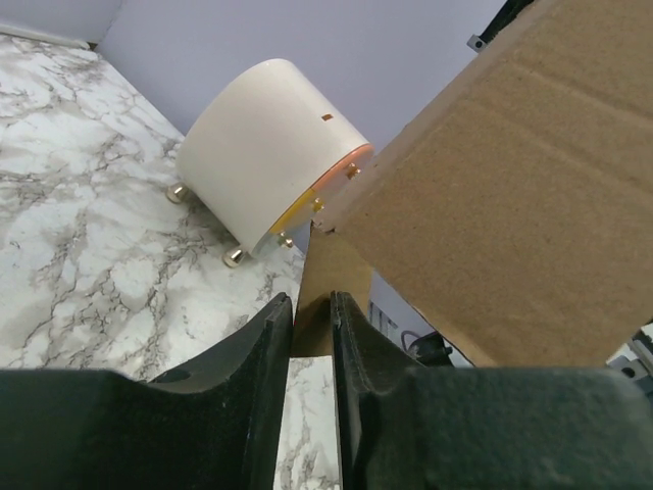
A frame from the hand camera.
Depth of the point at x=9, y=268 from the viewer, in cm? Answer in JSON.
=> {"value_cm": 32.5}
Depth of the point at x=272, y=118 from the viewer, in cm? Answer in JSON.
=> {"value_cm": 49.8}
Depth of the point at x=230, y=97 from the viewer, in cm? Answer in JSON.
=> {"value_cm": 49.6}
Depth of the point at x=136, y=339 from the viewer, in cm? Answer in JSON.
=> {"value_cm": 37.3}
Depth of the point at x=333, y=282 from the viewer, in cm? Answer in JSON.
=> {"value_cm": 15.8}
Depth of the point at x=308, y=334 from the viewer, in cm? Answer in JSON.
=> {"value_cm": 15.2}
